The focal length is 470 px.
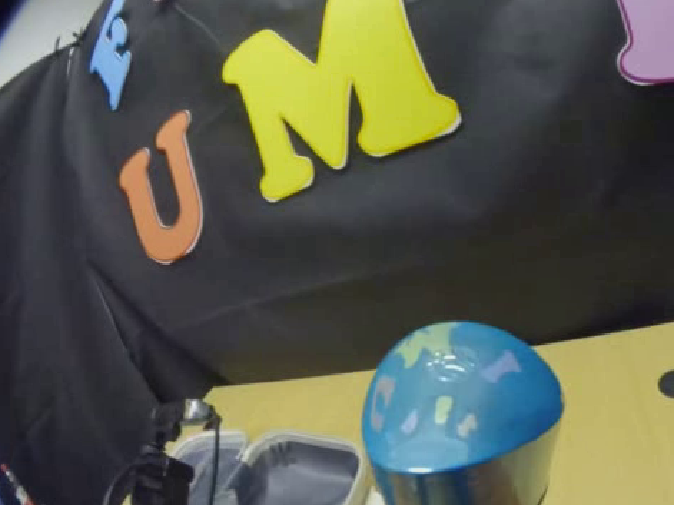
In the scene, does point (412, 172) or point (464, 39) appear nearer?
point (464, 39)

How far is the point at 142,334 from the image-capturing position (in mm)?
1133

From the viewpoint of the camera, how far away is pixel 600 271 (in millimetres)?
546

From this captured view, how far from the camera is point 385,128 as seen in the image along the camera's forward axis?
0.617 meters

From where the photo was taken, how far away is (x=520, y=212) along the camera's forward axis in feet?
1.836

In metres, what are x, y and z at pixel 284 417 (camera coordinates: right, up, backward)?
(-0.107, -0.317, -0.741)

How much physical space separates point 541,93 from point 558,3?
0.143 m

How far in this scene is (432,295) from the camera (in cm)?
68.3

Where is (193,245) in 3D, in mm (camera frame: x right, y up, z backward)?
(-302, 26, -908)

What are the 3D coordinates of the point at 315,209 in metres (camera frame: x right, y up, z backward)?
(-0.037, 0.078, -0.724)

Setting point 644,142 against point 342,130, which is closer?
point 644,142

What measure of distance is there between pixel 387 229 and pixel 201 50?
546 millimetres

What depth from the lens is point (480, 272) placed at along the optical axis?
0.630 m

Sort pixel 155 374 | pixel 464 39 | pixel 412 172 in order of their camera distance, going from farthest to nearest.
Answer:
1. pixel 155 374
2. pixel 412 172
3. pixel 464 39

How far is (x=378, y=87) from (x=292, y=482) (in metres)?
0.615

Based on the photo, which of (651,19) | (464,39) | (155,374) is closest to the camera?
(651,19)

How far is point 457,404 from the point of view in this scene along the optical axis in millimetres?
69

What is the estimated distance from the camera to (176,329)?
103.9 centimetres

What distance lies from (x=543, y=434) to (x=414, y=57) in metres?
0.599

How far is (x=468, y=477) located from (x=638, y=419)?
0.475 metres

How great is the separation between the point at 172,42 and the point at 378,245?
666 mm

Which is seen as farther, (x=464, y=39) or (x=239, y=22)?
(x=239, y=22)

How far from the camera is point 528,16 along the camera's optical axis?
1.481 ft
